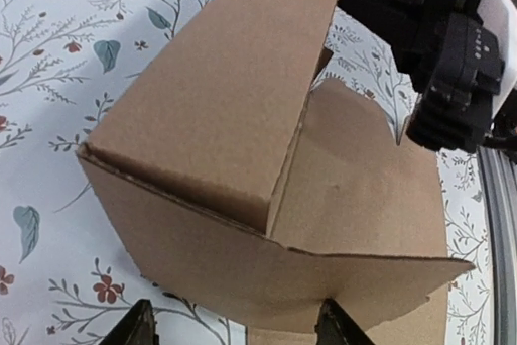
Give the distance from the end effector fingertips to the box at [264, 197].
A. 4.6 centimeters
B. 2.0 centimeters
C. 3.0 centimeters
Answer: A. 4.6 centimeters
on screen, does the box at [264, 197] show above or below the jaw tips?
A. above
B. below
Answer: A. above
